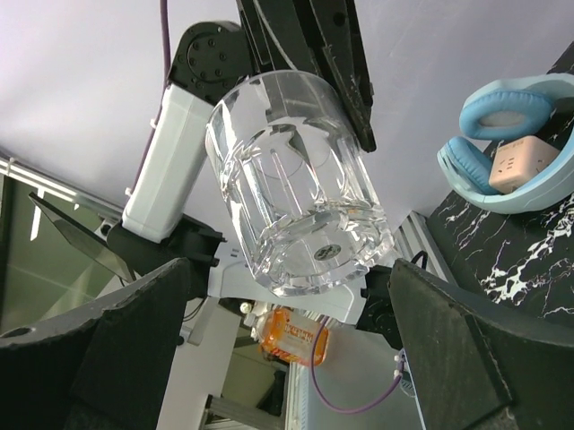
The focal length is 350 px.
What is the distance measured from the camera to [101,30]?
1.983 feet

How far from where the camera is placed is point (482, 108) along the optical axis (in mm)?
485

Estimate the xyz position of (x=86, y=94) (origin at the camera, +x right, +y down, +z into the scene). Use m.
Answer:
(-0.390, -0.238, 0.664)

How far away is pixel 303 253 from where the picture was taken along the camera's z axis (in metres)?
0.149

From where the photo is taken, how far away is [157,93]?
655mm

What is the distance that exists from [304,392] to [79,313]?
0.855 m

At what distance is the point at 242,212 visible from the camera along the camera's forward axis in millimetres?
157

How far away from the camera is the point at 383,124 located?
0.656 metres

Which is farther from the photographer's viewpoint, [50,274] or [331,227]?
[50,274]

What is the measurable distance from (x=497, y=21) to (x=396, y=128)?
22.3 centimetres

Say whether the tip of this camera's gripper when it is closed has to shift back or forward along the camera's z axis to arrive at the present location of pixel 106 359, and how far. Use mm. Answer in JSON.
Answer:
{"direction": "back", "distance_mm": 66}

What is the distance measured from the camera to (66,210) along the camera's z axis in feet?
2.502

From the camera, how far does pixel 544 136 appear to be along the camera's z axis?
0.480 metres

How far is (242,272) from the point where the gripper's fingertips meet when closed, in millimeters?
289

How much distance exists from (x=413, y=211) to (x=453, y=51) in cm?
31.0

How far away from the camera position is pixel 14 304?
307.8cm

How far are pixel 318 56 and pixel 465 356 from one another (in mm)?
184

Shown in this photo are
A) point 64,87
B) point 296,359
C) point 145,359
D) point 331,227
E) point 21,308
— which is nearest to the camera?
point 145,359

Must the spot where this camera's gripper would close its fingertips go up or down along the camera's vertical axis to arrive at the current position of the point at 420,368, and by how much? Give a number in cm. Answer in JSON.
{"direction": "down", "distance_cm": 2.9}

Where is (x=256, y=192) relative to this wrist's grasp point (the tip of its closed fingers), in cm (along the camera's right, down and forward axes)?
(-1.3, -3.1, 0.2)

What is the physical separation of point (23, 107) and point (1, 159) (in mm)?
127

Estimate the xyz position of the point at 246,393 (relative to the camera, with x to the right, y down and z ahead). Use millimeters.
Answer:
(-321, 1267, 2527)

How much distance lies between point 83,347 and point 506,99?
540mm

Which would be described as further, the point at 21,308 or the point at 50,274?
the point at 21,308

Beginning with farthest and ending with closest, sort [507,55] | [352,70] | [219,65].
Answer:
[507,55]
[219,65]
[352,70]

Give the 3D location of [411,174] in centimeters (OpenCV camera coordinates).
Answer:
(24.2, -8.9, 70.2)

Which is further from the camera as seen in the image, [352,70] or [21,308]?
[21,308]
